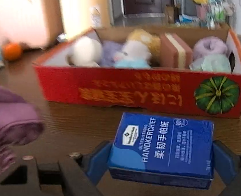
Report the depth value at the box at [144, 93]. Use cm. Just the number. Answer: 29
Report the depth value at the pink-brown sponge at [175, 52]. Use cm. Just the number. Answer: 30
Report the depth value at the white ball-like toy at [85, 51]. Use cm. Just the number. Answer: 40
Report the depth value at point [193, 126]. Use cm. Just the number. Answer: 13
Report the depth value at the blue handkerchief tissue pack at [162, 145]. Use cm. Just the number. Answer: 12
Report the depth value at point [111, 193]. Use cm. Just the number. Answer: 20
